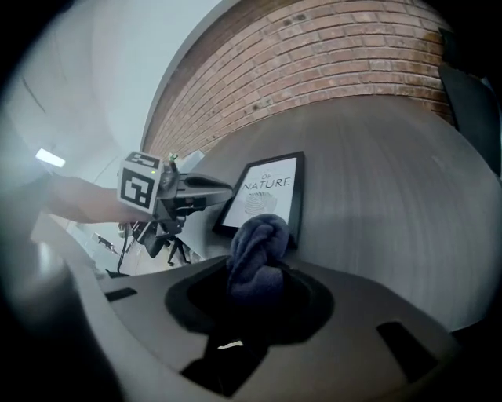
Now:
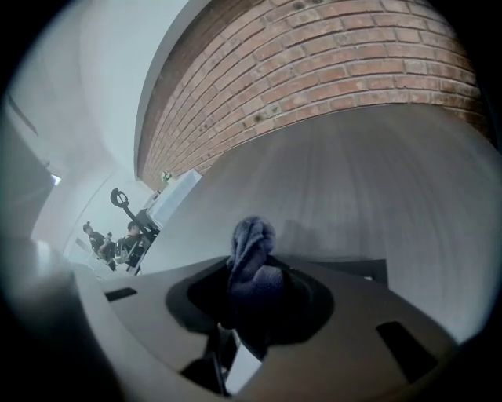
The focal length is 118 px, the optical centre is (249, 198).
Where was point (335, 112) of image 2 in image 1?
[312, 104]
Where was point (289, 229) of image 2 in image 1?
[262, 157]
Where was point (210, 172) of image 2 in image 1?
[216, 147]
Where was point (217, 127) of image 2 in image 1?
[223, 113]
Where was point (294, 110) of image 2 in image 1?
[282, 101]
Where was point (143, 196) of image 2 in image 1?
hidden
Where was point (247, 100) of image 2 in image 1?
[247, 93]
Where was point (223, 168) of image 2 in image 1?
[227, 143]
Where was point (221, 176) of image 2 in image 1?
[226, 147]
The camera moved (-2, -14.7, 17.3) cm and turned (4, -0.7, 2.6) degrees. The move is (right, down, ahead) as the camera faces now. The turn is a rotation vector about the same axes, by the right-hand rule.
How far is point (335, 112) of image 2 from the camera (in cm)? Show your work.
Same point in image 1: (312, 104)
Lens distortion: too large to triangulate
Estimated depth ≈ 34.7 cm
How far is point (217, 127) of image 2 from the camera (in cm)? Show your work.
Same point in image 1: (223, 113)
Lens distortion: too large to triangulate
Estimated depth ≈ 65.1 cm
